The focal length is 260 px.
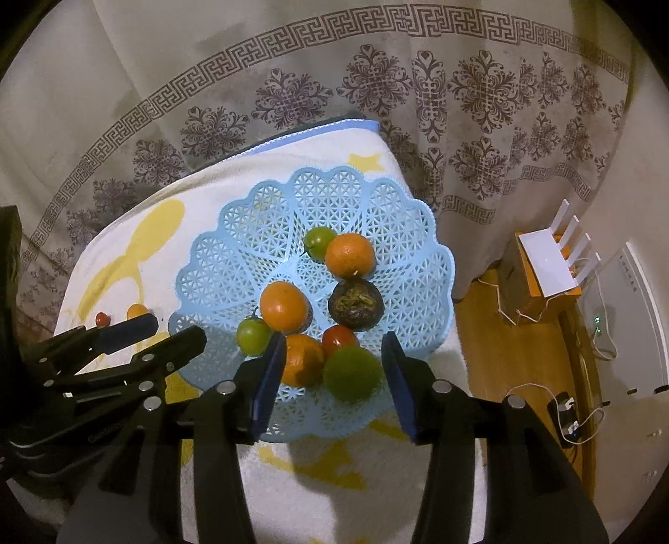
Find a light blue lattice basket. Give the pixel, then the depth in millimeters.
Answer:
[218, 268], 221 millimeters

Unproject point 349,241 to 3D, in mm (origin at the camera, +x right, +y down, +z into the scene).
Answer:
(13, -25, 193)

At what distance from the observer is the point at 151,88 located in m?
0.267

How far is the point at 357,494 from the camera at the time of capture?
0.130 meters

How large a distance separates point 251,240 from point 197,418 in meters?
0.197

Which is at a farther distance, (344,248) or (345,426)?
(344,248)

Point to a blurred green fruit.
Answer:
(351, 372)

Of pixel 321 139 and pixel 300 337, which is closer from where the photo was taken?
pixel 300 337

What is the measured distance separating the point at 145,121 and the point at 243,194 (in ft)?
0.981

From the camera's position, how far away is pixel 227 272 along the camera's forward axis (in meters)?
0.226

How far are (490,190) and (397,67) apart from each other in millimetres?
290

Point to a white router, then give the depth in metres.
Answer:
(547, 264), 0.578 metres

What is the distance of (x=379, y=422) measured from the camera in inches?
6.15

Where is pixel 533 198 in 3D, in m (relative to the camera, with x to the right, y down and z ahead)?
(0.598, -0.224, 0.566)

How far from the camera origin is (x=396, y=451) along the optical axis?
142mm

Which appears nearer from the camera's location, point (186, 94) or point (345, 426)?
point (345, 426)

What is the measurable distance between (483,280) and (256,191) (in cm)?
92.5

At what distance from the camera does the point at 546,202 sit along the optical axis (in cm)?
56.7

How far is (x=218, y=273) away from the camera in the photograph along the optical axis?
8.68 inches

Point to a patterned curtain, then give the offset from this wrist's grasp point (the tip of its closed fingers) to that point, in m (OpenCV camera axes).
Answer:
(376,84), offset (0.074, -0.361, 0.218)

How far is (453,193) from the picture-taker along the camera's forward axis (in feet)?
1.622
